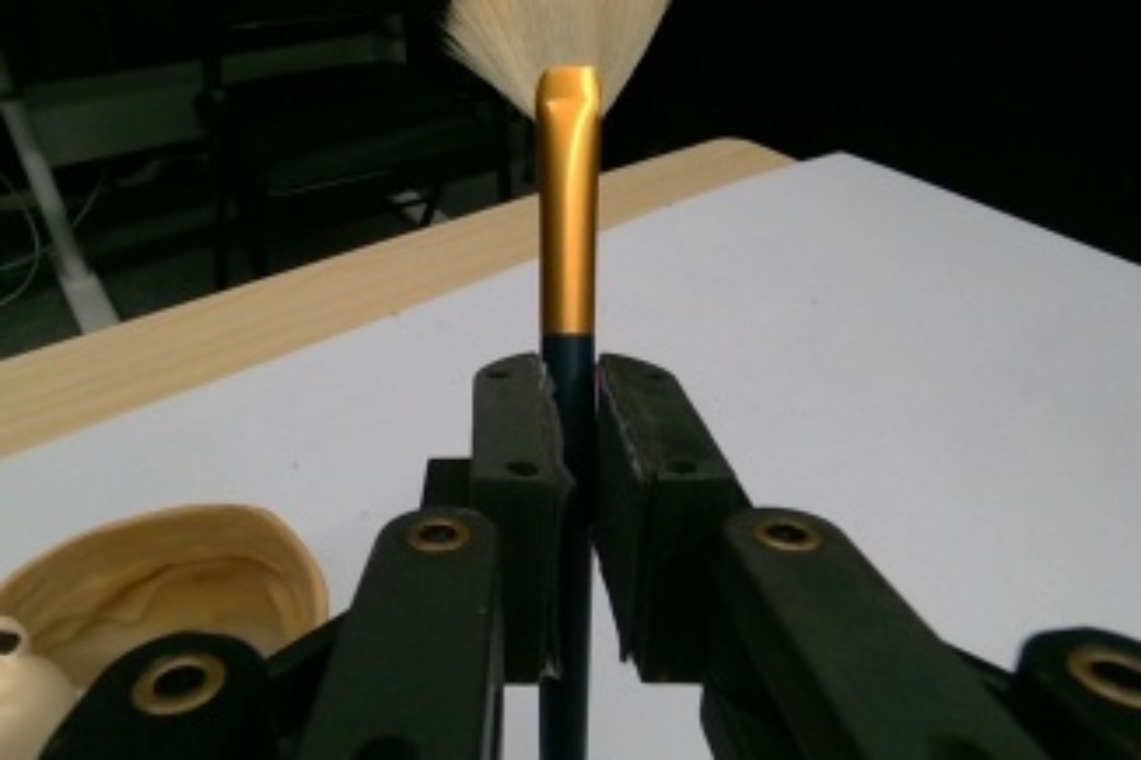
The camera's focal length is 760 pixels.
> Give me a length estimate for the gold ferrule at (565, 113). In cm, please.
around 3.3 cm
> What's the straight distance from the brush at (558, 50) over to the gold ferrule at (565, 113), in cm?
around 1.2 cm
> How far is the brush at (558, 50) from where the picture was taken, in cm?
around 9.7 cm
